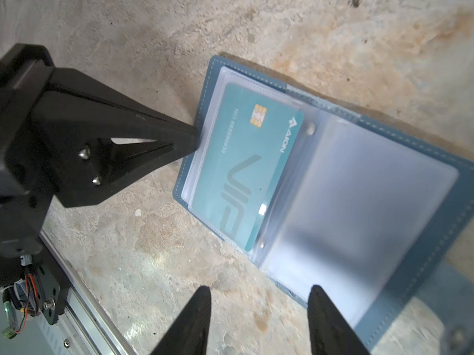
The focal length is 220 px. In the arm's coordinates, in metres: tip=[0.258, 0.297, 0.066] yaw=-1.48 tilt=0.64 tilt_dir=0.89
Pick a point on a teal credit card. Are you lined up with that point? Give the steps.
Teal credit card: pixel (257, 125)
Spot straight below the gripper: (287, 260)
Gap right in the picture ≈ -0.016 m
Gap up in the picture ≈ 0.074 m
Picture right, in the arm's axes = (cos(yaw), sin(yaw)) = (cos(-1.48), sin(-1.48)) = (0.091, -0.996)
Picture up, in the arm's axes = (-sin(yaw), cos(yaw)) = (0.996, 0.091)
Move = gap right × picture right + gap up × picture up = -0.016 × (0.091, -0.996) + 0.074 × (0.996, 0.091) = (0.072, 0.023) m
Goal = tip + move = (0.258, 0.297) + (0.072, 0.023) = (0.330, 0.320) m
Distance to move = √(0.072² + 0.023²) = 0.076 m
Lined up (within 0.02 m)? 0.076 ≥ 0.02, so no
